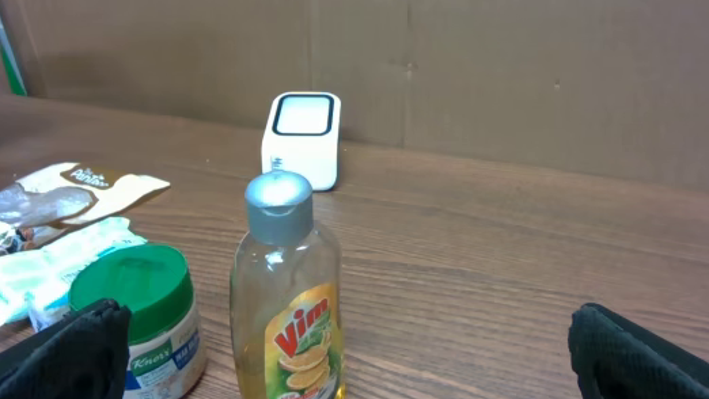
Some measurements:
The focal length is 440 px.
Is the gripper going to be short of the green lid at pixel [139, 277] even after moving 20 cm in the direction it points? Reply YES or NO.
NO.
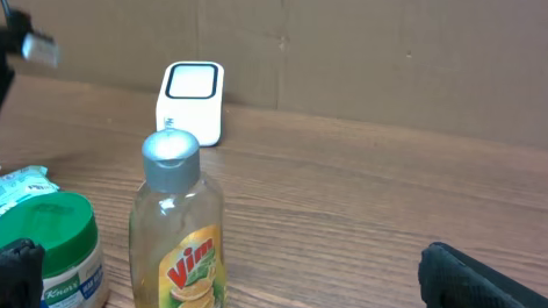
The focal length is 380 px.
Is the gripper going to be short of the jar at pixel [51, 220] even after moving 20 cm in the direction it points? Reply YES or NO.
NO.
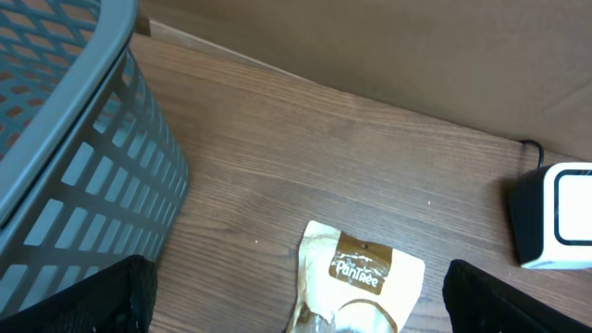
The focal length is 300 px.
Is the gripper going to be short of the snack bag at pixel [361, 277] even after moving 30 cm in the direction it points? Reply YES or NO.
NO.
